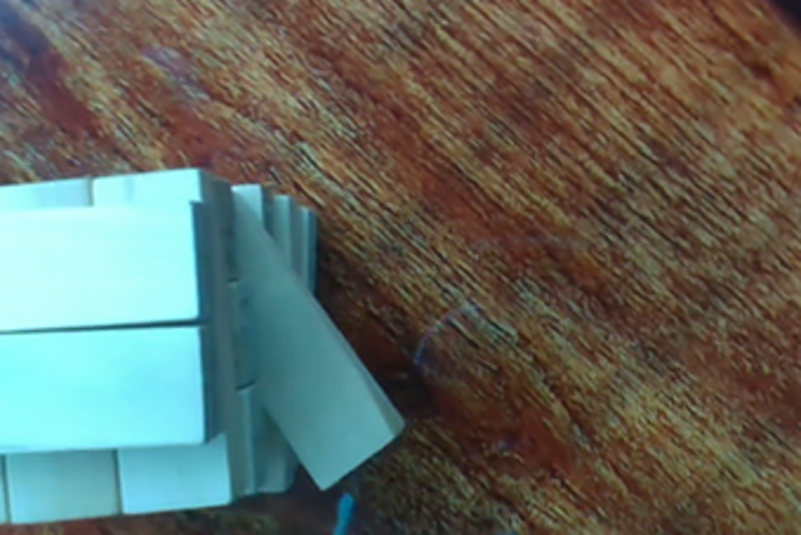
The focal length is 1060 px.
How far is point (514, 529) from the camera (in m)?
0.322
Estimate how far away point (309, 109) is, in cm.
32.5
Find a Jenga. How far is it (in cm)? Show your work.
Position in the image: (38, 357)
Edge pixels: (104, 178), (133, 511)
Span in the image = sqrt((133 - 104)**2 + (511 - 178)**2) = 334 px
Physical span ~ 7.6 cm
Distance = focal length * physical span / span in the image = 1060 * 7.6 / 334 = 24.1 cm
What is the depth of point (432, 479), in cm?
32.3
